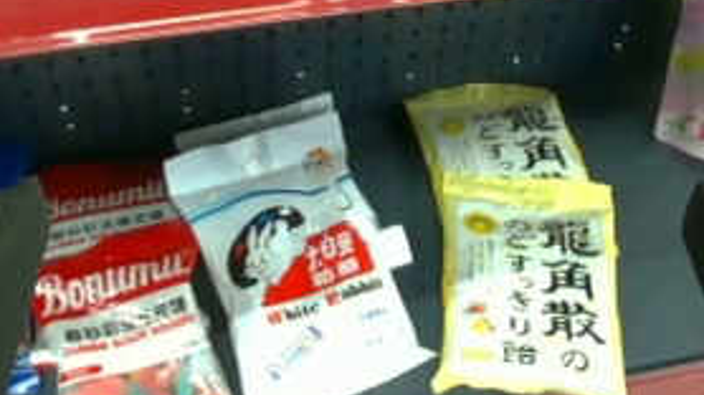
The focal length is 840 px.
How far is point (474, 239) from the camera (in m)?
0.636
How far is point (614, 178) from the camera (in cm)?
70.1
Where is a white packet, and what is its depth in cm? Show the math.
Pixel: (264, 188)
Edges: (221, 296), (375, 237)
Size in the image = √((375 − 221)² + (296 − 237)²) = 165 px
Actual size ≈ 11.8 cm
Distance from the camera = focal length × actual size ÷ size in the image = 840 × 11.8 ÷ 165 = 60.1 cm
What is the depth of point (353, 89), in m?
0.718
